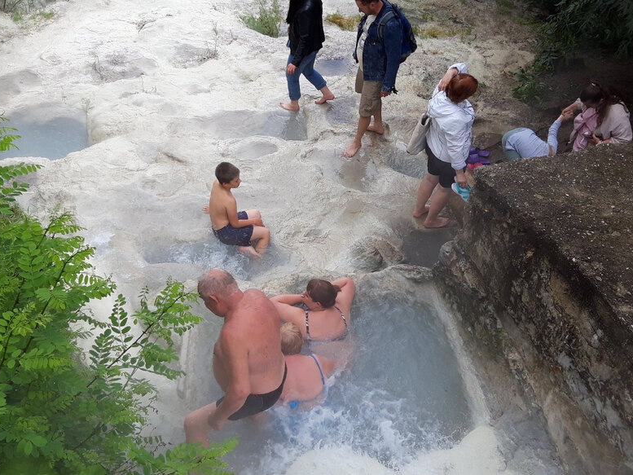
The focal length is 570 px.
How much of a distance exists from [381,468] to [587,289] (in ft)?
5.25

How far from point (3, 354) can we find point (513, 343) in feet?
9.83

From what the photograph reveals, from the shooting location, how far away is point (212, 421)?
347 cm

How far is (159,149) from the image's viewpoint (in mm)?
5966

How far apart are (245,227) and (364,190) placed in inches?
56.4

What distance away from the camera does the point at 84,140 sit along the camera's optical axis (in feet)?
21.0

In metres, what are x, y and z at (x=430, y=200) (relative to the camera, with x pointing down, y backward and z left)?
(-0.36, -5.58, -1.11)

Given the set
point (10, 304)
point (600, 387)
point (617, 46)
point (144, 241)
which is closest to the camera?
point (10, 304)

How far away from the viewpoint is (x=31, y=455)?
2.32m

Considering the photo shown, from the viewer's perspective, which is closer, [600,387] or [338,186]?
[600,387]

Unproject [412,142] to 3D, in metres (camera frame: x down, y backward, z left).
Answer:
(-0.83, -5.02, -0.84)

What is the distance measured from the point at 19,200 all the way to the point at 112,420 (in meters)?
3.42

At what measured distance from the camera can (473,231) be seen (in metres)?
4.23

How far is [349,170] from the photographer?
596 centimetres

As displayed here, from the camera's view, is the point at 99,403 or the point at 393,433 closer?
the point at 99,403

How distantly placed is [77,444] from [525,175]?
326 centimetres

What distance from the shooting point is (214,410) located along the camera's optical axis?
347 centimetres

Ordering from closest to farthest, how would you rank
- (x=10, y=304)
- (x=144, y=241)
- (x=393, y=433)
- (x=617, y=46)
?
(x=10, y=304)
(x=393, y=433)
(x=144, y=241)
(x=617, y=46)

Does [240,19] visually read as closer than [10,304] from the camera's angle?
No

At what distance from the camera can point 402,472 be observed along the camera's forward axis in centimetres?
345

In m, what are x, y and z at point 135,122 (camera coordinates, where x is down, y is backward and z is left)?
(-1.26, -6.26, 1.99)

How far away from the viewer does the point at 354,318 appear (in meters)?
4.31

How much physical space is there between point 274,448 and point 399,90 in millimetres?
4997
